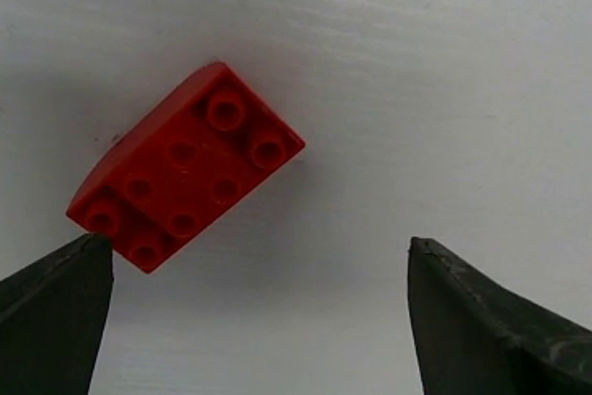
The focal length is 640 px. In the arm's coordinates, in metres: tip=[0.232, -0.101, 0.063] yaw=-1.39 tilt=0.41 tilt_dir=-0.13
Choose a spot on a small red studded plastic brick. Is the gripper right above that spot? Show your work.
Small red studded plastic brick: pixel (211, 144)
Spot straight below the gripper: (246, 182)
Offset right in the image ≈ -0.008 m
Offset up in the image ≈ 0.011 m
Image right, in the arm's axes = (cos(yaw), sin(yaw)) = (cos(-1.39), sin(-1.39)) = (0.180, -0.984)
Image up, in the arm's axes = (-sin(yaw), cos(yaw)) = (0.984, 0.180)
Move = offset right × image right + offset up × image up = -0.008 × (0.180, -0.984) + 0.011 × (0.984, 0.180) = (0.009, 0.010) m
New position = tip + move = (0.232, -0.101) + (0.009, 0.010) = (0.241, -0.091) m
Distance to move = √(0.009² + 0.010²) = 0.013 m
Lined up (within 0.02 m)? 0.013 < 0.02, so yes
